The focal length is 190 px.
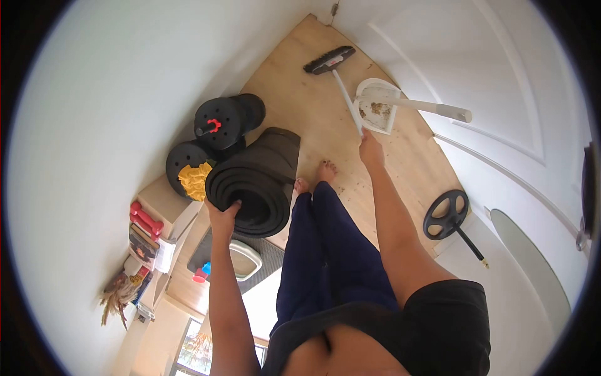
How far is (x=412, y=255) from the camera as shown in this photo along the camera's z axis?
24.6cm

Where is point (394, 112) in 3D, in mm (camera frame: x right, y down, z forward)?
(482, -405, 864)

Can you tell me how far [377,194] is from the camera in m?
0.403

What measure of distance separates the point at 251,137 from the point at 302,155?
0.279 m

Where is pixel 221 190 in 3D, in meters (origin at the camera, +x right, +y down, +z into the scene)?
(-0.181, -0.001, 0.406)

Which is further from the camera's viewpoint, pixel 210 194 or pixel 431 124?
pixel 431 124

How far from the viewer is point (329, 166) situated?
100.9cm

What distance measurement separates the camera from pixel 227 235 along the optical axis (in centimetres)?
39.9

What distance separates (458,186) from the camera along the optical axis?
3.316 feet

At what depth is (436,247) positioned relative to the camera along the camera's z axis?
129.2cm

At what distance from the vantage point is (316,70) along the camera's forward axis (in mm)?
706

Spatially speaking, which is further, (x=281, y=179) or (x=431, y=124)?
(x=431, y=124)

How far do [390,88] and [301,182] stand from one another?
677 millimetres

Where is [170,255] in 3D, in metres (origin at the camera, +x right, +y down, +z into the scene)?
(-0.547, 0.268, 0.627)

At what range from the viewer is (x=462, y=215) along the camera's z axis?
1.087 meters

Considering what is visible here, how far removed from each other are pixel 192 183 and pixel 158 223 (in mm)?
194

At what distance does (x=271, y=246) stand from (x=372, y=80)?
1.147 metres

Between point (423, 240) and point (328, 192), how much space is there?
973 mm

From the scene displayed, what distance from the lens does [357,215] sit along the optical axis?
1.144 m

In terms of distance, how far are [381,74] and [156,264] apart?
4.698 feet
